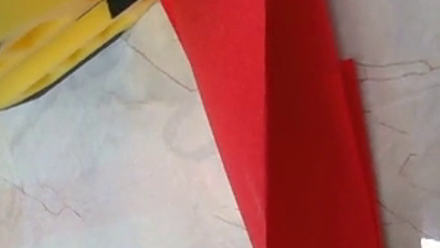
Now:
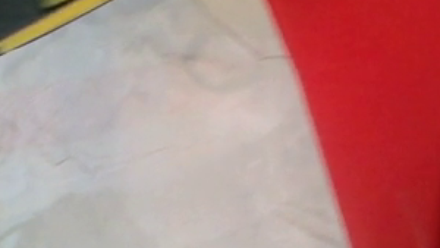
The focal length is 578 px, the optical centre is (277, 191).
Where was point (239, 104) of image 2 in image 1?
[180, 132]
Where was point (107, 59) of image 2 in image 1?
[86, 115]
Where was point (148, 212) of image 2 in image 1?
[127, 240]
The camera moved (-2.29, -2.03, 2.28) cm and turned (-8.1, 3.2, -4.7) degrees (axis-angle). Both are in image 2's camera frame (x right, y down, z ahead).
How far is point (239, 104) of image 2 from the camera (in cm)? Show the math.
Match in image 1: (180, 132)
Lens distortion: small
Corrected for the turn = (180, 132) rotated by (8.1, -3.2, 4.7) degrees = (152, 37)
Parallax in x = 152 - 239 = -87 px
Pixels from centre = 152 - 277 = -125 px
Depth = (focal length × move right - pixels from centre × move ahead) / parallax = (578 × (-2.29) - (-125) × 2.28) / (-87) = (-1323.62 - (-285)) / (-87) = -1038.62 / (-87) = 11.9 cm
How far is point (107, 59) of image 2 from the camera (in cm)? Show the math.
Match in image 1: (86, 115)
Lens distortion: small
Corrected for the turn = (86, 115) rotated by (8.1, -3.2, 4.7) degrees = (53, 9)
Parallax in x = 53 - 107 = -54 px
Pixels from centre = 53 - 277 = -224 px
Depth = (focal length × move right - pixels from centre × move ahead) / parallax = (578 × (-2.29) - (-224) × 2.28) / (-54) = (-1323.62 - (-510.72)) / (-54) = -812.9 / (-54) = 15.1 cm
